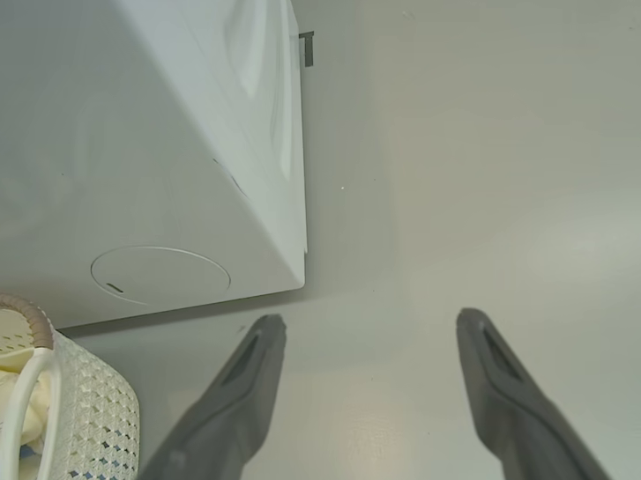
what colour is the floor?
the floor is a plain grey.

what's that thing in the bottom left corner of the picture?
it's a woven-look plastic basket with some cloth-like stuff in it.

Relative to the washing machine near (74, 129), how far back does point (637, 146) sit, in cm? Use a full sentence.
The difference in camera distance, point (637, 146) minus the washing machine near (74, 129), is 19.2 centimetres.

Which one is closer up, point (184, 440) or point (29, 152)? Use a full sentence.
Comparing point (184, 440) with point (29, 152), the nearer to the camera is point (184, 440).

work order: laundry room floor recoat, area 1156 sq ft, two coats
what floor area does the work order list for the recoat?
1156 sq ft

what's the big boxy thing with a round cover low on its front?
a washing machine, by the looks of it

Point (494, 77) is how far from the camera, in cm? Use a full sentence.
The camera is separated from point (494, 77) by 51.3 centimetres.

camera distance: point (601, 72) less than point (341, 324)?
Nope

